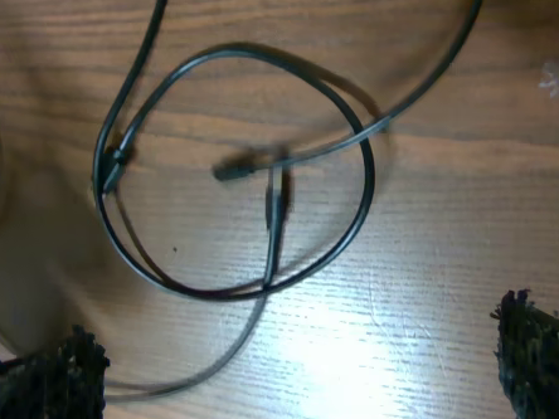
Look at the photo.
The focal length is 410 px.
camera depth of the point at (520, 341) (m): 0.082
camera depth of the point at (331, 37) (m): 0.197
camera depth of the point at (239, 417) (m): 0.266
camera depth of the point at (98, 327) (m): 0.285
camera depth of the point at (508, 342) (m): 0.086
camera depth of the point at (98, 237) (m): 0.266
camera depth of the point at (30, 263) (m): 0.290
straight-line distance the point at (331, 37) to the point at (98, 327) (m): 0.241
